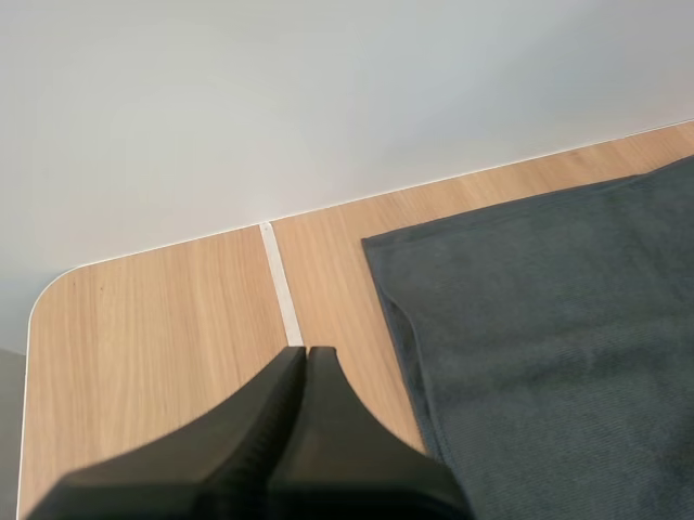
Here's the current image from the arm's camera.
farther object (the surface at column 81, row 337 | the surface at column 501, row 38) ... the surface at column 81, row 337
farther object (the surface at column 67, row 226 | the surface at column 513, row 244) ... the surface at column 513, row 244
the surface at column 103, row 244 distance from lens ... 369 mm
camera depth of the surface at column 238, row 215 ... 390 mm
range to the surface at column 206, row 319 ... 366 mm
